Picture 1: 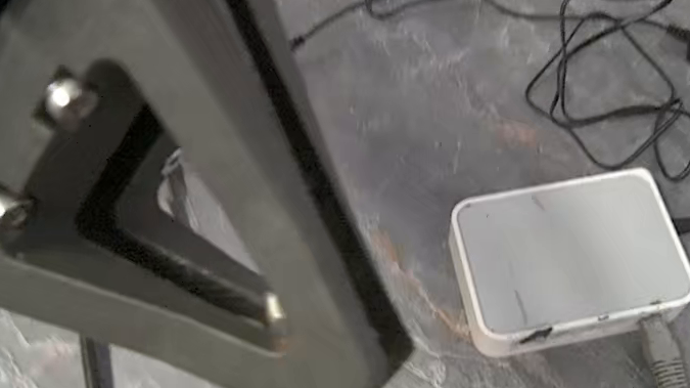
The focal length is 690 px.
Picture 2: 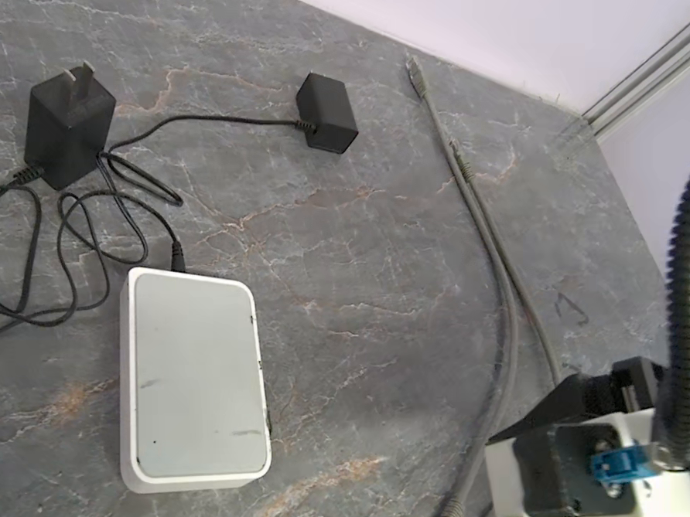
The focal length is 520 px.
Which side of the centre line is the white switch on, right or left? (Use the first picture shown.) Right
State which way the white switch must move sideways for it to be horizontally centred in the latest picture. Right
